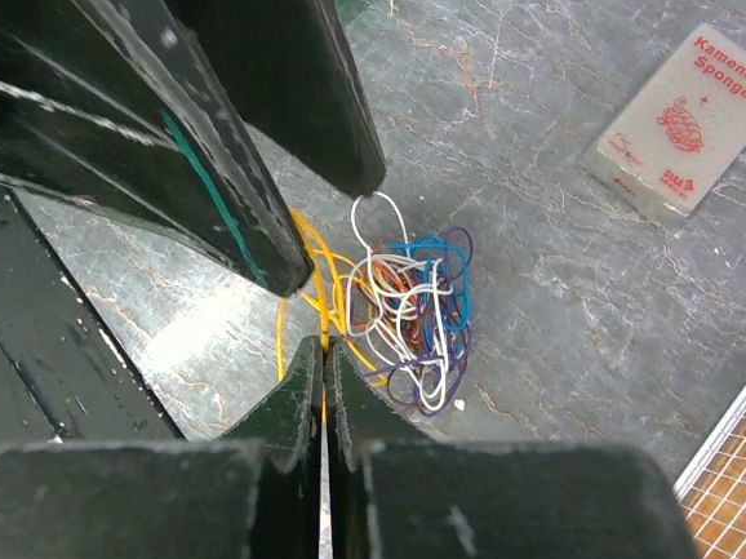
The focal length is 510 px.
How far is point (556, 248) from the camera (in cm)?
32.5
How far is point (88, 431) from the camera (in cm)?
32.1
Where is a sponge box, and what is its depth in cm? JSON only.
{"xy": [673, 142], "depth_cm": 30.3}
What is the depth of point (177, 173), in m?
0.10
